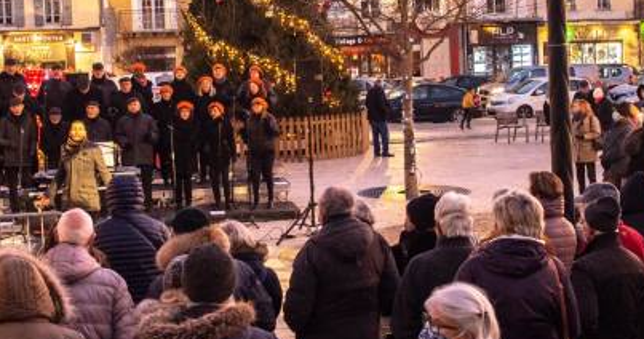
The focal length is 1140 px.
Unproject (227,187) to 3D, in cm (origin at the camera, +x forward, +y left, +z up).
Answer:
(1573, 131, -25)

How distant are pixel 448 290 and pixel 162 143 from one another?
517 inches

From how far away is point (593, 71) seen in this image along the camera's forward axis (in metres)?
40.4

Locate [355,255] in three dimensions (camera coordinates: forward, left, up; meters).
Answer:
(5.57, -0.16, -0.42)

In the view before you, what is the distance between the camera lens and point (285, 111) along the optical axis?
2413 cm

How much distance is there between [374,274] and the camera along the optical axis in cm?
569

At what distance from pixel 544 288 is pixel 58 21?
44259 millimetres

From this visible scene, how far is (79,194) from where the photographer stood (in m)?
12.4

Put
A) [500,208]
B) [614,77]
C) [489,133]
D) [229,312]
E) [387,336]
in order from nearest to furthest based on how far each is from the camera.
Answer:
[229,312] < [500,208] < [387,336] < [489,133] < [614,77]

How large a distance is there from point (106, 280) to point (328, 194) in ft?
4.06

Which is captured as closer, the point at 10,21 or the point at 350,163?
the point at 350,163

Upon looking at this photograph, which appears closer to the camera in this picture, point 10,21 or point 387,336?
point 387,336

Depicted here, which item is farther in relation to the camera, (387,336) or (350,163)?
(350,163)

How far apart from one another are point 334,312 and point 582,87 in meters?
12.4

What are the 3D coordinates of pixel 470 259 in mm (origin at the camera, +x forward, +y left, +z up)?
(5051, -657, -399)

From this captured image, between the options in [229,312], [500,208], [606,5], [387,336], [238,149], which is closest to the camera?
[229,312]

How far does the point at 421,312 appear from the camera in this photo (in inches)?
210

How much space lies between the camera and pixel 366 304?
5.67 meters

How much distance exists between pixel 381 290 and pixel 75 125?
285 inches

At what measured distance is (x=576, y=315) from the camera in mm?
5097

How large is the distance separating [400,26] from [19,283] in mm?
15269

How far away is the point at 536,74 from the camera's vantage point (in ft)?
121

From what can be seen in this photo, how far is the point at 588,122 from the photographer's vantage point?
15888mm
